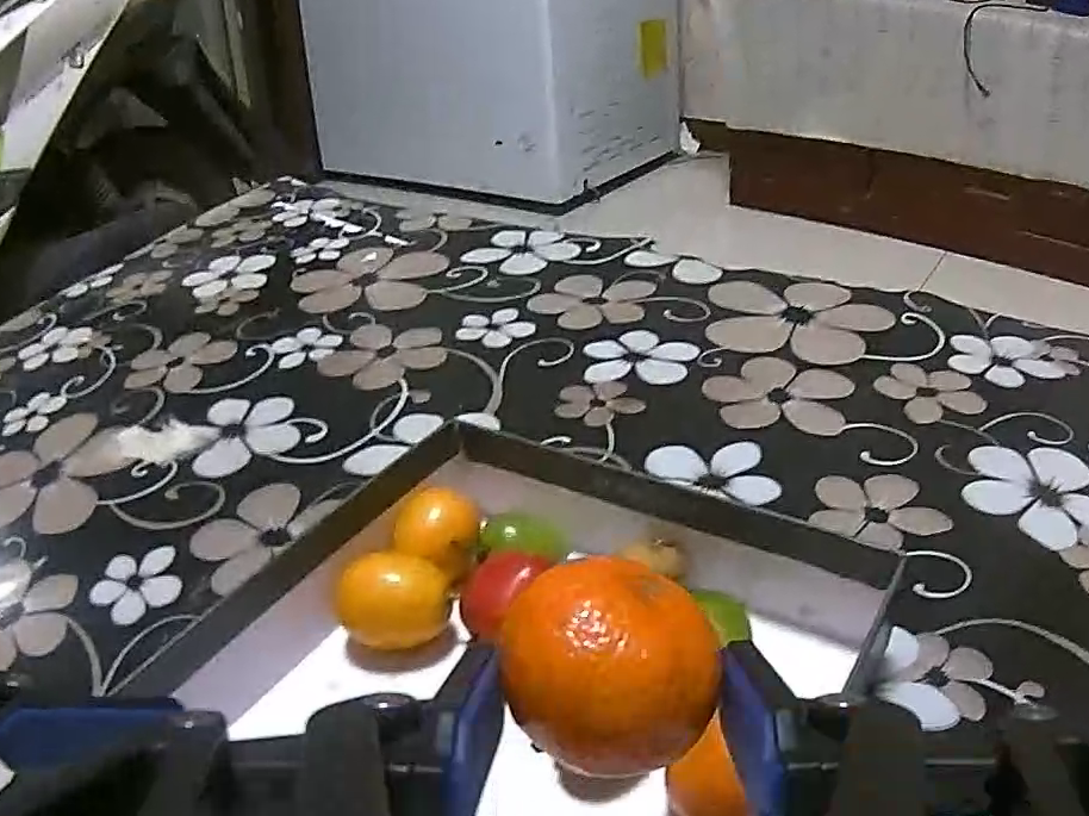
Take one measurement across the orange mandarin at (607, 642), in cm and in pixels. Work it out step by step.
Physical size ≈ 3.6 cm
Edge pixels: (592, 556), (632, 776)
Apparent size = √((632 - 592)² + (776 - 556)²) = 224 px
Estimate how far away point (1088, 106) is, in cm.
135.9
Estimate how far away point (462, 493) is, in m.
0.33
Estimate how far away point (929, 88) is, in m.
1.53
